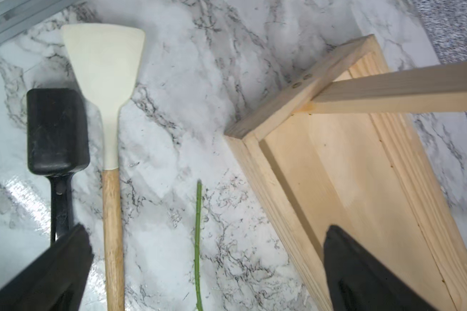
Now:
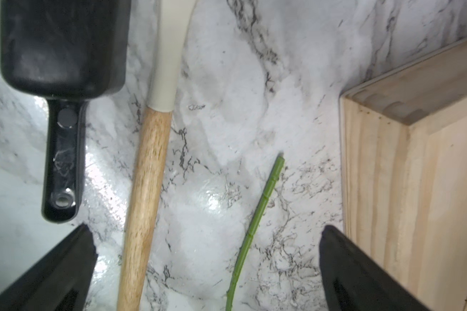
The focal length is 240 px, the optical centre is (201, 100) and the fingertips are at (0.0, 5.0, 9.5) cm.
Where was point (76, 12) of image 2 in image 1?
[59, 132]
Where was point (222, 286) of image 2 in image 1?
[191, 299]
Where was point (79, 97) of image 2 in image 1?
[64, 171]
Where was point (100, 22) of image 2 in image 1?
[70, 133]
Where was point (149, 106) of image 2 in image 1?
[104, 169]
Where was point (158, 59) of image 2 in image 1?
[104, 143]
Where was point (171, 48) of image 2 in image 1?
[109, 136]
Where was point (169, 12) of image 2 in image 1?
[105, 119]
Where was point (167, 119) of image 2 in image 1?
[114, 173]
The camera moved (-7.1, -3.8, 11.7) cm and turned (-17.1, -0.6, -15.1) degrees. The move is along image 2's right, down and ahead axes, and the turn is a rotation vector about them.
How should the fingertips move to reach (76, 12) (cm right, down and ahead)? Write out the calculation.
Same point in image 1: (59, 132)
Lens distortion: small, but non-square pixels can throw off triangulation
Estimated depth ≈ 9.1 cm
Right of the camera ≈ -4.7 cm
Down from the camera ≈ -3.1 cm
From the fingertips = (right, down, depth) - fingertips = (-4.7, -3.1, 9.1) - (0.0, 5.0, 9.5) = (-4.7, -8.1, -0.4) cm
Would closing now pinch that exact spot? no
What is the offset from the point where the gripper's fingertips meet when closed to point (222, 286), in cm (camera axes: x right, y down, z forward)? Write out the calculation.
Same point in image 1: (191, 299)
Lens distortion: small
With the camera's turn undone = (191, 299) rotated by (17.1, 0.6, 15.1) degrees = (160, 193)
Parallax in y = 193 - 286 = -93 px
Pixels from centre = 193 - 100 = 93 px
Depth = (focal length * move down - pixels from centre * move ahead) / parallax = (240 * (-3.8) - 93 * 11.7) / (-93) = (-912 - 1088.1) / (-93) = -2000.1 / (-93) = 21.5 cm
Right of the camera ≈ 1.9 cm
Down from the camera ≈ 15.6 cm
From the fingertips = (right, down, depth) - fingertips = (1.9, 15.6, 21.5) - (0.0, 5.0, 9.5) = (1.9, 10.6, 12.0) cm
Would closing now pinch that exact spot? no
